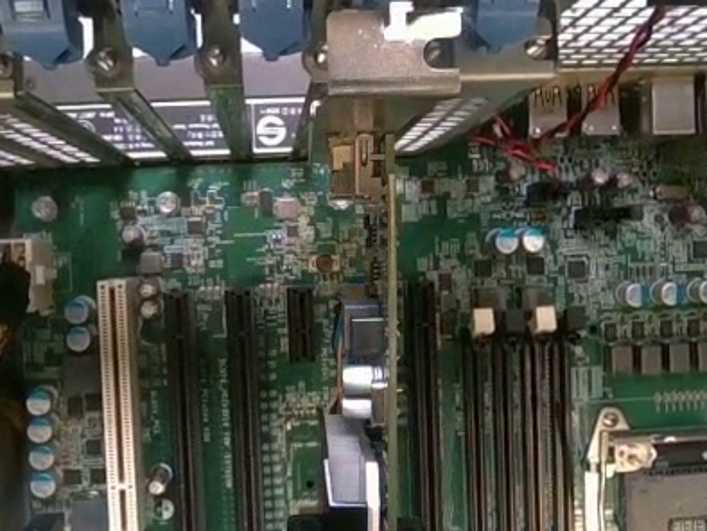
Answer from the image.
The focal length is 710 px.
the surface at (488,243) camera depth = 25.1 cm
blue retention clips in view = yes
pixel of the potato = not found
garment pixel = not in the image
